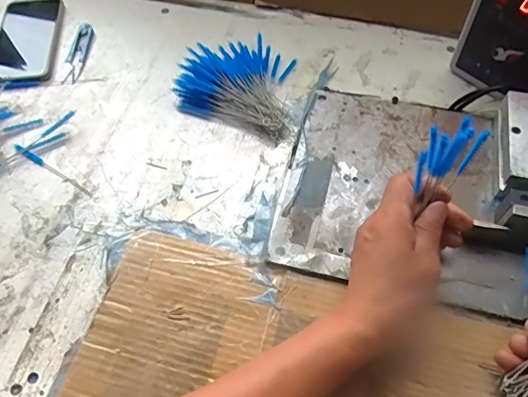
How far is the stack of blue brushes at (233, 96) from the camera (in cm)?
52.9
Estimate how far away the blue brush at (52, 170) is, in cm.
47.8
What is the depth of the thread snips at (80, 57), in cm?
58.0
